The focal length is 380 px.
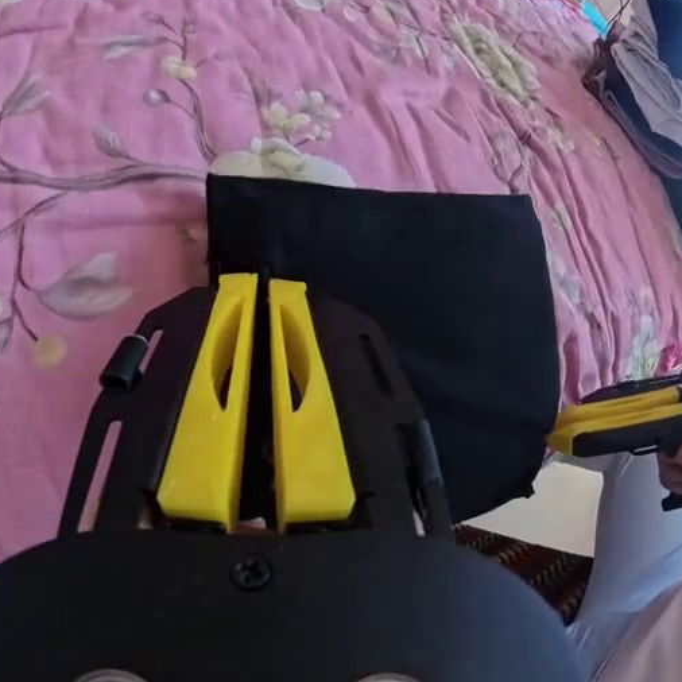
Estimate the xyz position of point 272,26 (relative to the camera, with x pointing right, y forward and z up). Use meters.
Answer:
(-0.062, 0.324, 0.347)

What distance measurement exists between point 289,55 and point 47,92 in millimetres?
247

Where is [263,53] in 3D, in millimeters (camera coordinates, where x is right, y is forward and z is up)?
(-69, 308, 290)

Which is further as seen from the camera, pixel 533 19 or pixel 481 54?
pixel 533 19

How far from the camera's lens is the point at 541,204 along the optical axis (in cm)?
44.2

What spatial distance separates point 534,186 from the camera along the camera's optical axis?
0.44 m

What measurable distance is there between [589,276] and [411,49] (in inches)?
15.04

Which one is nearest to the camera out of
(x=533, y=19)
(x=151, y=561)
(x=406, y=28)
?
(x=151, y=561)

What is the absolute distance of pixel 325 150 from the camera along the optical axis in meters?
0.31

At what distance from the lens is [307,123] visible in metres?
0.31

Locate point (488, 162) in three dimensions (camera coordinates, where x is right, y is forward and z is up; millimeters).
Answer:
(186, 413, 204)

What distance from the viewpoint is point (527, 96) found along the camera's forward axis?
49.5cm

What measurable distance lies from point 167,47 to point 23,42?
0.16 metres

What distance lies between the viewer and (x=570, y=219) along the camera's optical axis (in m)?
0.46

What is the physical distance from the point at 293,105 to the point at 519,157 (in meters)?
0.32

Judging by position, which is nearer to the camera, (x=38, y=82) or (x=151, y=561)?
(x=151, y=561)

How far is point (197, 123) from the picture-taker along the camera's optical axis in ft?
0.86

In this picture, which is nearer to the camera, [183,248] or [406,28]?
[183,248]

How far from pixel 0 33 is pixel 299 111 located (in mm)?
341

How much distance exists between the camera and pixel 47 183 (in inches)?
8.12

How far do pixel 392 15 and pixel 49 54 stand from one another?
463 millimetres

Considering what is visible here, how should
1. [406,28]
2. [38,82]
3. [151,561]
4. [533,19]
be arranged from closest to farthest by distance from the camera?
[151,561]
[38,82]
[406,28]
[533,19]

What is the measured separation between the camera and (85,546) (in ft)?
0.15
